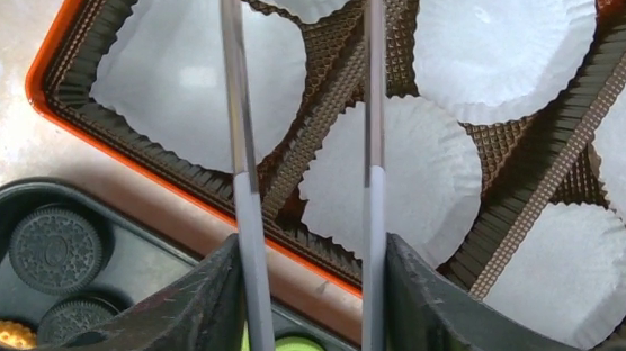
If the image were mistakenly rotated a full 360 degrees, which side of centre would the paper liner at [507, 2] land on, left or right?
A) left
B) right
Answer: B
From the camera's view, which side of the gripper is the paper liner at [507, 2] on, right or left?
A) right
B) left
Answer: A
